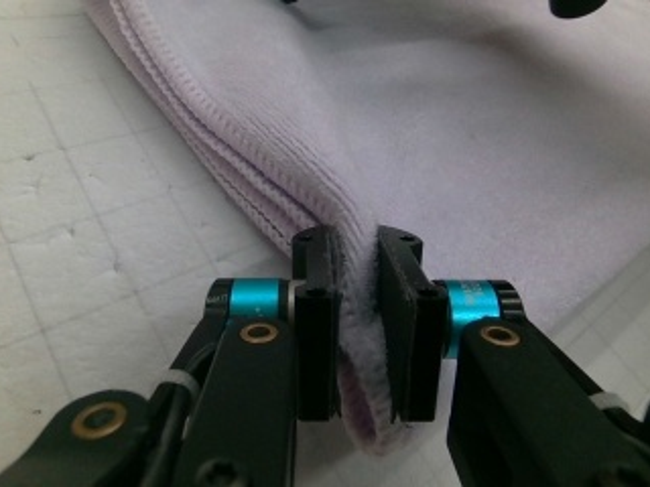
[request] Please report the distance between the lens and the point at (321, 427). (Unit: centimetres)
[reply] Looks like 9 centimetres.
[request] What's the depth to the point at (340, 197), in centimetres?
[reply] Approximately 10 centimetres.
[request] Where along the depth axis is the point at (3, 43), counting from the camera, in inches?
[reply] Depth: 5 inches.
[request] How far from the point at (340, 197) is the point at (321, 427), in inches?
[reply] Close to 2 inches.
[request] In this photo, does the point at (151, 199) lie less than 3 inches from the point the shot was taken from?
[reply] no
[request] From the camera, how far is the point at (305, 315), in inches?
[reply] Close to 3 inches.
